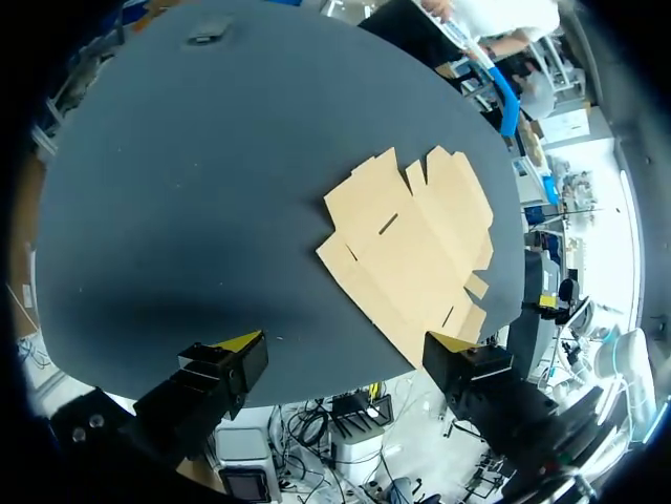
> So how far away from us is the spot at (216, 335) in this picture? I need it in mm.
~179 mm
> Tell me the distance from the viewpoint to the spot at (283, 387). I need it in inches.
~8.1 in
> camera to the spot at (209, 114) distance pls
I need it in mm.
~175 mm
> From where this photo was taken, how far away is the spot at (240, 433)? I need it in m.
~0.673 m
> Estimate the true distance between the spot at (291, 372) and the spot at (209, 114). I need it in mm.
~304 mm
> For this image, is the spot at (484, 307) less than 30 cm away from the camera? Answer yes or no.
no
